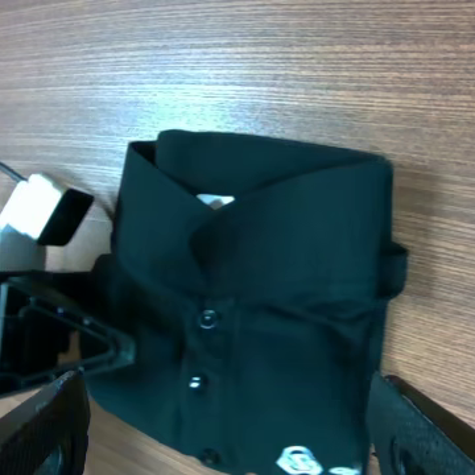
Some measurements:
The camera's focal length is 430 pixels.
The gap from the gripper tips to the cloth at (250, 284) is around 6.1 inches.
